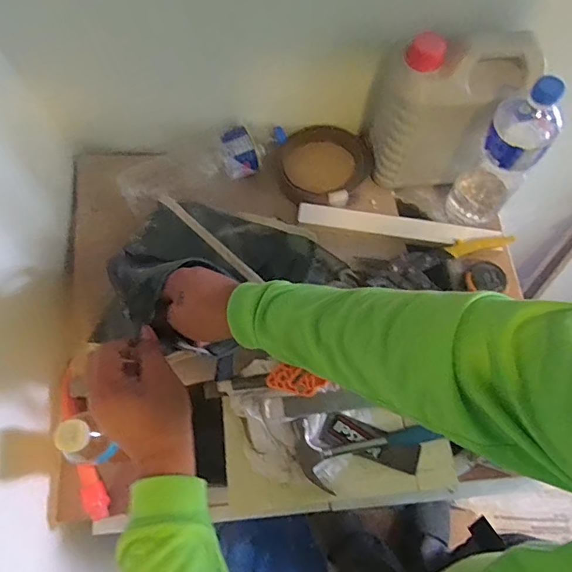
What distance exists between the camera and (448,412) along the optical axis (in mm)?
322

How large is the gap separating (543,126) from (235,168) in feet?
1.383

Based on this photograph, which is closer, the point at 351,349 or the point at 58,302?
the point at 351,349

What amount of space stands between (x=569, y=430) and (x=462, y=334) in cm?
8.4

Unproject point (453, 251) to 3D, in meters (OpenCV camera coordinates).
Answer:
(0.249, -0.052, 0.668)

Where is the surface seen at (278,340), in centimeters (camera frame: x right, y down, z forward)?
(-0.6, 4.8, 39.3)

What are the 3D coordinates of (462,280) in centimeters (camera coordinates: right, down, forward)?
(26.1, -0.8, 66.5)

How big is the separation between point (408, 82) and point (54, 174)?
510mm

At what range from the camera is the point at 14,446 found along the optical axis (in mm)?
565

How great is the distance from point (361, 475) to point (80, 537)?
40.3cm

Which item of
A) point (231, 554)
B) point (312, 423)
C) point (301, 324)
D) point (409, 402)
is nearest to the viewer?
point (409, 402)

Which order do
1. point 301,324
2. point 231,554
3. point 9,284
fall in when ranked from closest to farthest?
point 301,324, point 9,284, point 231,554

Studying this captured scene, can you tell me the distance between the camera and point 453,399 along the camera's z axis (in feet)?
1.038

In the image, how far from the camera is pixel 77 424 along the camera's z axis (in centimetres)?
44.9

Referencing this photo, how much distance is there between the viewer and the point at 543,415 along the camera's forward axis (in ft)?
0.869

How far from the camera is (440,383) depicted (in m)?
0.318

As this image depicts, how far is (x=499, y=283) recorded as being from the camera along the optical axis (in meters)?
0.661

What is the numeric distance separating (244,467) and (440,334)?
389 mm

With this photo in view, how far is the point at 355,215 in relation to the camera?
27.36 inches

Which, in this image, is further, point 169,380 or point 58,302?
point 58,302

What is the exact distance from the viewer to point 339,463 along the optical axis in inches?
23.42

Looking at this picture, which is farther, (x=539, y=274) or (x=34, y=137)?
(x=539, y=274)

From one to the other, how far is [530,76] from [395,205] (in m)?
0.249
